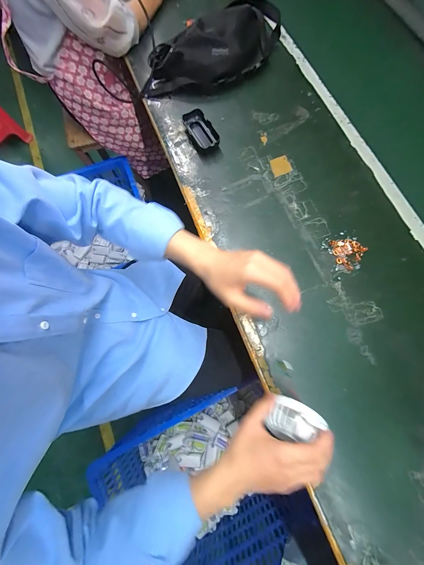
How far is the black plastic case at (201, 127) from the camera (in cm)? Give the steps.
Edge pixels: (189, 112), (211, 148)
True size ≈ 10.2 cm
Size in the image = sqrt((211 - 189)^2 + (148 - 112)^2) = 42 px
Focal length ≈ 230 px
Depth = focal length * true size / size in the image = 230 * 10.2 / 42 = 55.9 cm
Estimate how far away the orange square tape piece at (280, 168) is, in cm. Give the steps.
Edge pixels: (271, 170), (290, 162)
True size ≈ 4.7 cm
Size in the image = sqrt((290 - 271)^2 + (170 - 162)^2) = 21 px
Depth = focal length * true size / size in the image = 230 * 4.7 / 21 = 51.5 cm
